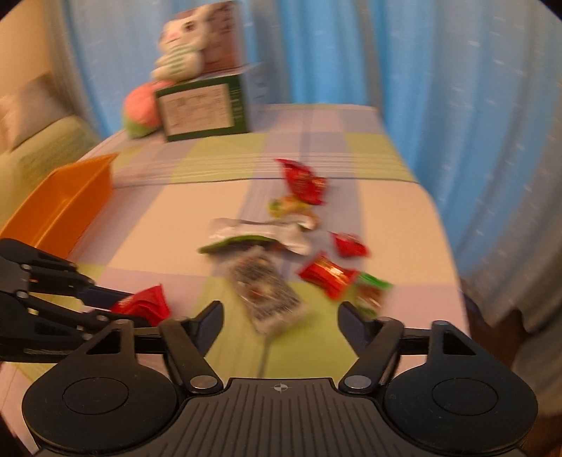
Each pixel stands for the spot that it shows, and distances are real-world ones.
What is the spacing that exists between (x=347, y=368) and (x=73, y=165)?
556mm

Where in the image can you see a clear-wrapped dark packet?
(266,291)

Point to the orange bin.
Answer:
[66,200]

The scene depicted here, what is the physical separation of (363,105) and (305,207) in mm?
522

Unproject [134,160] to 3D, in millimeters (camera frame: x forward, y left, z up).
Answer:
(491, 315, 182)

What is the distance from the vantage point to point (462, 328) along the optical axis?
0.18 m

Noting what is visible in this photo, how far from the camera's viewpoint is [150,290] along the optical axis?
0.21 metres

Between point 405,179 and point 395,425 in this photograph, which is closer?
point 395,425

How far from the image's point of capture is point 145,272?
0.872ft

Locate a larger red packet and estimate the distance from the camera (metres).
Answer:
(301, 181), 0.293 metres

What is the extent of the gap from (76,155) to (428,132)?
1.55 metres

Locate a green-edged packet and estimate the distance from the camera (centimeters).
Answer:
(372, 291), 20.7 centimeters

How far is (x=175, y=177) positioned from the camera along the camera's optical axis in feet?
1.32

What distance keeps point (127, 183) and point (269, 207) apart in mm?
293

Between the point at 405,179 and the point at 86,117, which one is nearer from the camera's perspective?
the point at 405,179

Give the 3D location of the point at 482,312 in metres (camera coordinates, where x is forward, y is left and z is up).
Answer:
(0.894, -0.912, -0.308)

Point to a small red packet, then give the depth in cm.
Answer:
(347,244), 24.8 cm

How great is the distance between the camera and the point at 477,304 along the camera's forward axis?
922 mm

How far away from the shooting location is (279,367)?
0.18 m

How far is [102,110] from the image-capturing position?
110.4cm

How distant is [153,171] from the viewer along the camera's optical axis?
0.43 meters

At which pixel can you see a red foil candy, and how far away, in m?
[328,276], 0.222 m

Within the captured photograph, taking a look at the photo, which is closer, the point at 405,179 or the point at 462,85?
the point at 405,179
